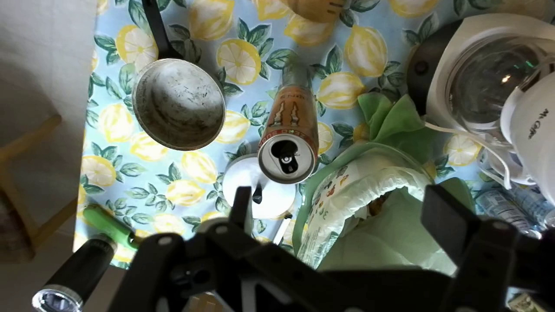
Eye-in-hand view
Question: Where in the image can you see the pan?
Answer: (178,104)

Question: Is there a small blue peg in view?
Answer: No.

